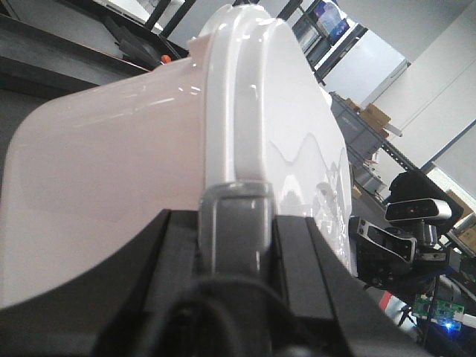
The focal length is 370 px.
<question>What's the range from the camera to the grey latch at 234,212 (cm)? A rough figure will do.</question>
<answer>10 centimeters</answer>
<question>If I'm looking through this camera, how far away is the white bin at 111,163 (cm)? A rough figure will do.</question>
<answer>15 centimeters</answer>
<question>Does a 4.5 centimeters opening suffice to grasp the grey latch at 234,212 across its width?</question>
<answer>Yes</answer>
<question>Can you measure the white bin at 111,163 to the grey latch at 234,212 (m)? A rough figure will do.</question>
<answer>0.08 meters</answer>
